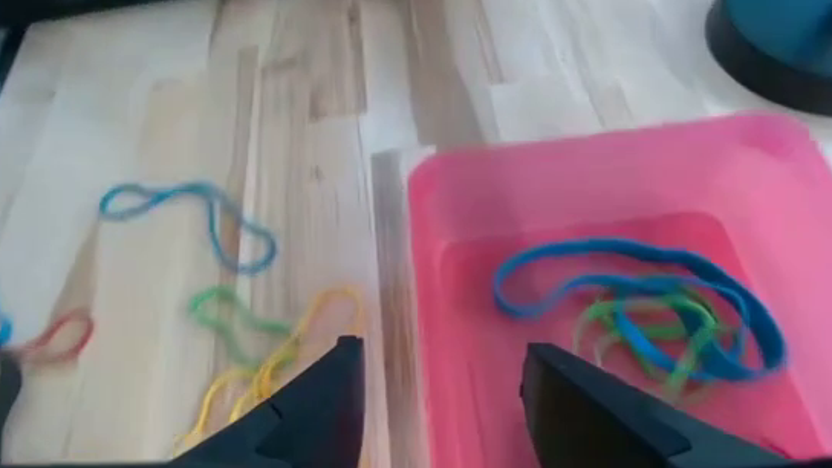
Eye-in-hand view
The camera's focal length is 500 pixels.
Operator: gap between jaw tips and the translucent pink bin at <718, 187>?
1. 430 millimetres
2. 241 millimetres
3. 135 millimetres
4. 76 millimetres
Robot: 2
